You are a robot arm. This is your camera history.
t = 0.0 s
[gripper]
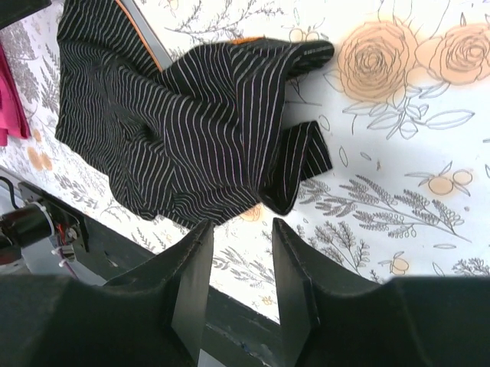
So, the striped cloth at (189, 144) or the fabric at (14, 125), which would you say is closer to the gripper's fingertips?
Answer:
The striped cloth
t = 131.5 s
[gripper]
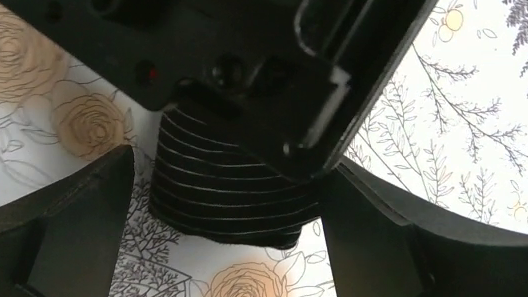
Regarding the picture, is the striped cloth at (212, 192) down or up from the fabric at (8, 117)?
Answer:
Down
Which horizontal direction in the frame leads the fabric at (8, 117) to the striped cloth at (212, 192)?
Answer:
Right
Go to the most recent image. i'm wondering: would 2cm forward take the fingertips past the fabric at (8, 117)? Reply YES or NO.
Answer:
YES
